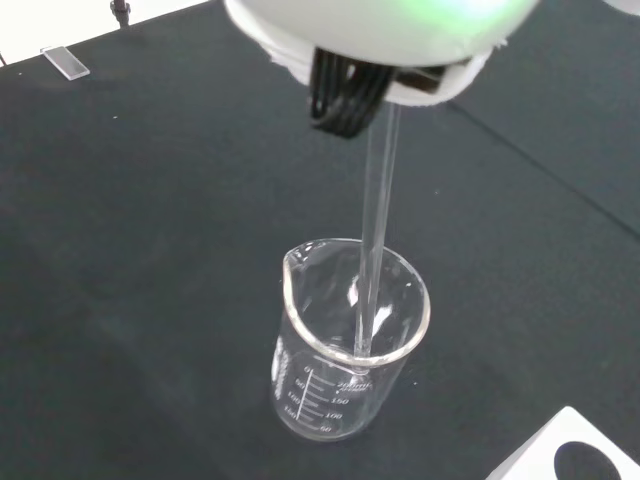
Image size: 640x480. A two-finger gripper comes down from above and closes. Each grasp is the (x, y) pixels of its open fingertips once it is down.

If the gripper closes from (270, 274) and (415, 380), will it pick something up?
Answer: Yes

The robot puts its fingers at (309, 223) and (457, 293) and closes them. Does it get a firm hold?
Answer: No

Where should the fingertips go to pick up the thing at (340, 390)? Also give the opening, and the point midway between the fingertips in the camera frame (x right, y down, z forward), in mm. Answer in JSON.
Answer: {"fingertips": [[256, 296], [429, 357]], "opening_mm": 90, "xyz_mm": [9, 42, 300]}

